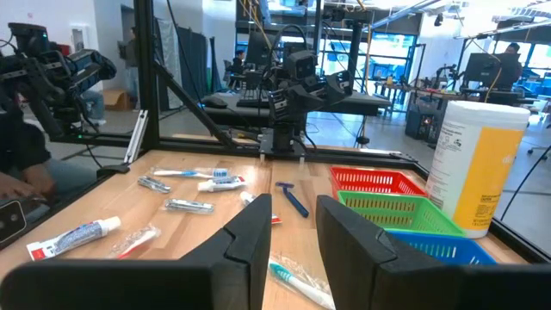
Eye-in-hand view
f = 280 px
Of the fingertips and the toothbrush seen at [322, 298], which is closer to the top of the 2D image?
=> the fingertips
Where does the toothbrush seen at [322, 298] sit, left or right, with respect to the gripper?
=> right
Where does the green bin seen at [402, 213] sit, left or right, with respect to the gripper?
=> right
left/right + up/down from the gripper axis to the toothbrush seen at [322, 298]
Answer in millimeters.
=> right by 43 mm; down by 196 mm
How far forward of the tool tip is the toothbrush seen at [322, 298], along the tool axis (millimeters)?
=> 135 mm
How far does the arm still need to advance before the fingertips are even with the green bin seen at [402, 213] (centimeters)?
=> 30.7 cm
